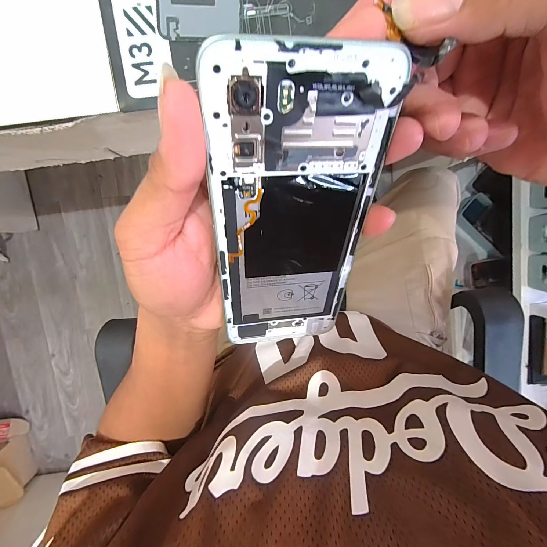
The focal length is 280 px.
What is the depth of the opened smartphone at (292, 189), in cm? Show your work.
Edge pixels: (296, 35), (296, 337)
Actual size across the line of sight ~ 15.6 cm
Apparent size = 337 - 35 = 302 px
Depth = focal length * actual size / apparent size = 280 * 15.6 / 302 = 14.5 cm
